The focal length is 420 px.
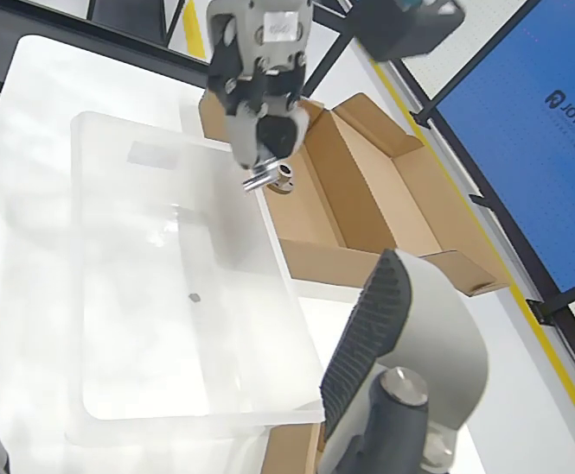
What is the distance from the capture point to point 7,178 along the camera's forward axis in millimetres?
354

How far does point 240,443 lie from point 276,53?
0.309 m

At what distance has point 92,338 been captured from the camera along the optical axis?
32.1 centimetres

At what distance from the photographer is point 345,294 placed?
1.821 feet

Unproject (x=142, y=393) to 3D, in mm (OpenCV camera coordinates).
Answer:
(-117, 129, 321)

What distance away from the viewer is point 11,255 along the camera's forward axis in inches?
12.46

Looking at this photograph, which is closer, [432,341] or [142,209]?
[432,341]

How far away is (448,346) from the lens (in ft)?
0.289

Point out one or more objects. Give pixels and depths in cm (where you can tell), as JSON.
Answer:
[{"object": "bracket", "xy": [267, 179]}, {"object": "tiny dark nut", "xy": [196, 296], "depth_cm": 40.6}]

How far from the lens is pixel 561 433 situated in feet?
5.023

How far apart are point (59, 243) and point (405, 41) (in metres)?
0.316

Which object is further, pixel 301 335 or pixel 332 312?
pixel 332 312

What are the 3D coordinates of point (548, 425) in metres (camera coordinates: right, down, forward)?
(0.824, 0.606, 1.518)

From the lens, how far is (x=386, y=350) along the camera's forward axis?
0.288 feet

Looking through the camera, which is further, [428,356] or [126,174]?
[126,174]

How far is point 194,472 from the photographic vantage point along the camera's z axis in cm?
31.4

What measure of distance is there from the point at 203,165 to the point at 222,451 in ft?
0.980

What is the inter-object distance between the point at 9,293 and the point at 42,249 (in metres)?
0.053
